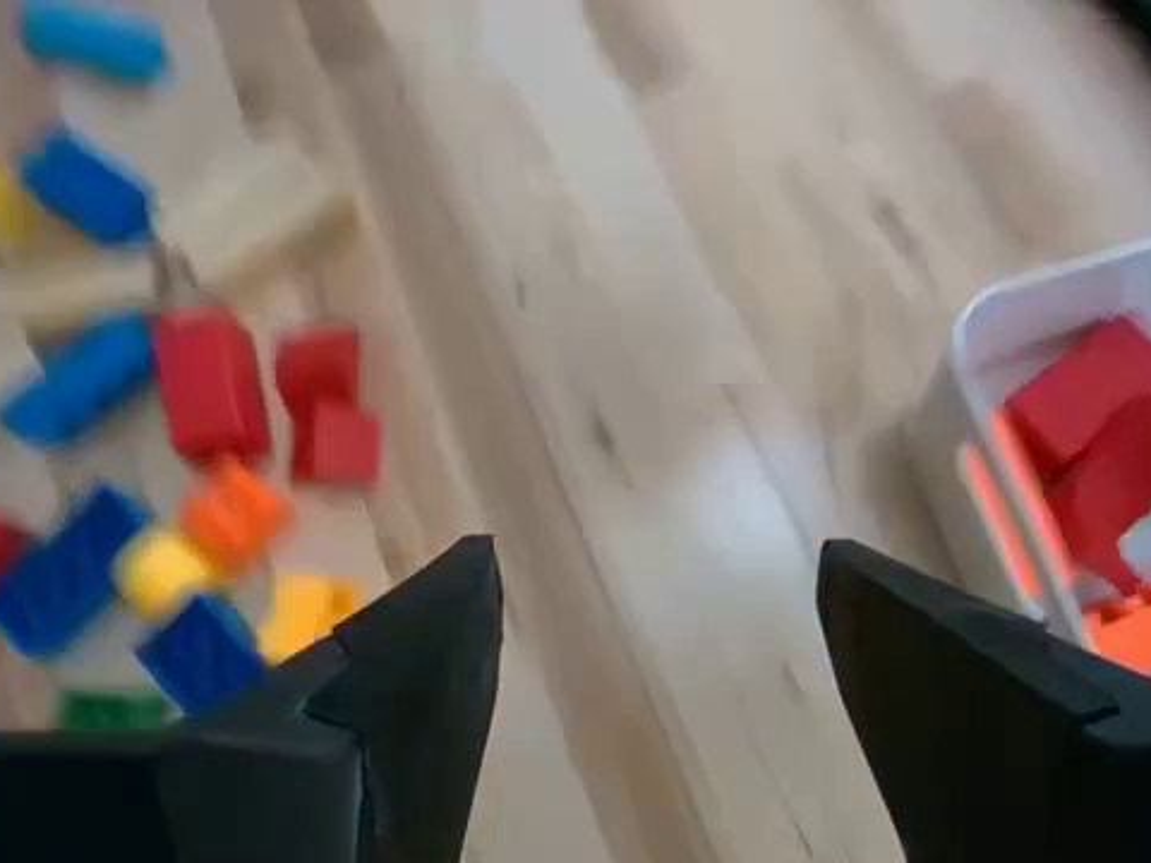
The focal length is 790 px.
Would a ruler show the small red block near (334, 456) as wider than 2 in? No.
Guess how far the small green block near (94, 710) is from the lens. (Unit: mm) I'd estimate 286 mm.
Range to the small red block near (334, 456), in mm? The depth is 315 mm.
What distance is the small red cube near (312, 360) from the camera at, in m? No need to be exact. Maybe 0.32 m.
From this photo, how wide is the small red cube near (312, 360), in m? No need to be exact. Best guess: 0.04 m.
